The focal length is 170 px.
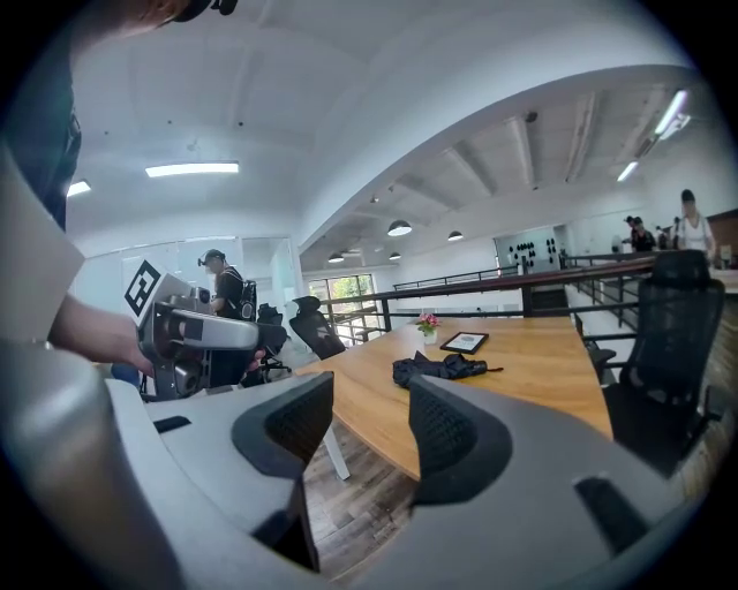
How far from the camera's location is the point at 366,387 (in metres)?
0.529

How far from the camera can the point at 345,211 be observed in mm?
2211

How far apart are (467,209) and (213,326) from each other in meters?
6.708

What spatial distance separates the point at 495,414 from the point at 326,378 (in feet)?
0.272

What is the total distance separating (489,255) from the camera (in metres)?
5.282

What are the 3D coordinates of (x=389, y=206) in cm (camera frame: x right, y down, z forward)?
(51.8, -252.9, 483.5)

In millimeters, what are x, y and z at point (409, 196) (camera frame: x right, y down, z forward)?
(1047, -2627, 4366)

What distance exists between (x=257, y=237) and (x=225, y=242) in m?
0.581

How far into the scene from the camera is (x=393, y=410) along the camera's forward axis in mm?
400

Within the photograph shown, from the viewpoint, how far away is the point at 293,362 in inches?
111.27

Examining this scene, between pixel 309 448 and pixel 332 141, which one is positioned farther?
pixel 332 141

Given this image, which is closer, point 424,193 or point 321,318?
point 321,318

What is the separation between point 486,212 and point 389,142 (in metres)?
5.105

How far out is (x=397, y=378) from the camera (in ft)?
1.614

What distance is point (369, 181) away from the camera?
1.633 metres

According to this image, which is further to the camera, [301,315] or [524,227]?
[524,227]

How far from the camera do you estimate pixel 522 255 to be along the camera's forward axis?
4844 millimetres

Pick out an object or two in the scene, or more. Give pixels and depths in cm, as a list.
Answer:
- umbrella (436,369): 47.8 cm
